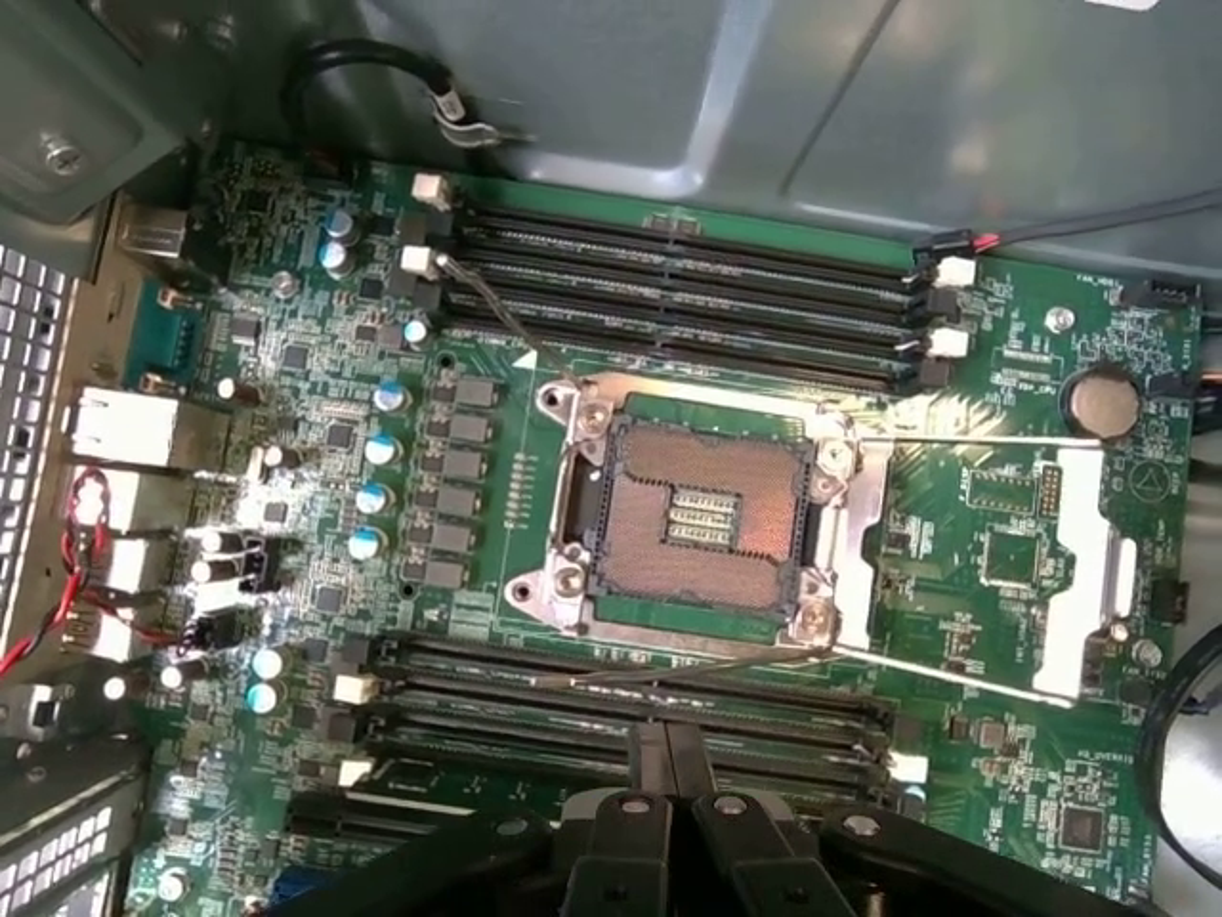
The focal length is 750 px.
the cpu socket how wide
Measure in centimeters. No need to be exact.
Answer: 8 cm.
The cpu socket is how far from the camera (centimeters)? No need to be exact.
Answer: 22 cm.
